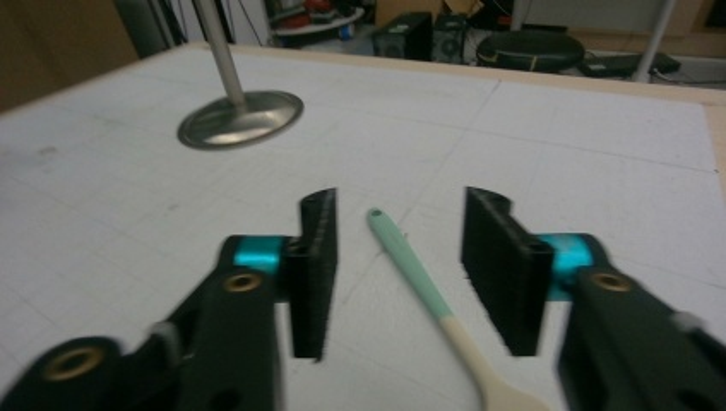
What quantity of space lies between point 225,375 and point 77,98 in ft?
2.224

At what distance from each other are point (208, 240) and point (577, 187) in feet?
0.936

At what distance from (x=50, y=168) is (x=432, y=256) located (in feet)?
1.352

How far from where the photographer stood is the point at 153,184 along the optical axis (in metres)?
0.349

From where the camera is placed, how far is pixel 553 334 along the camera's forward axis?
0.196 meters

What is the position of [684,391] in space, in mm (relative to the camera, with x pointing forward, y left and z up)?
(46, -40, -23)

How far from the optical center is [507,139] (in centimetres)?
34.9

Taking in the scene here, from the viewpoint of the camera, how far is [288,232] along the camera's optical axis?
27.8 centimetres

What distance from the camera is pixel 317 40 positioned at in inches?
116.99

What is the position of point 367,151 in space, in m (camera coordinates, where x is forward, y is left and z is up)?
(0.355, -0.004, 0.051)

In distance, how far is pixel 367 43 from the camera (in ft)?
9.312

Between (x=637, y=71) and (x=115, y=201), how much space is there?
1.995 meters

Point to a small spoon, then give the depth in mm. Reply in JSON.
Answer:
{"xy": [428, 300], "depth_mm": 218}

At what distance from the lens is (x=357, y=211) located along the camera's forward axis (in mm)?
288

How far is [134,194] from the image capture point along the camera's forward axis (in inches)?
13.31

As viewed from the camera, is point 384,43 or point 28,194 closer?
point 28,194

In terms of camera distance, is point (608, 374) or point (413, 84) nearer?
point (608, 374)

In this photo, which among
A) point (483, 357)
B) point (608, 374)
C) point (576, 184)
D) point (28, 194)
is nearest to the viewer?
point (608, 374)
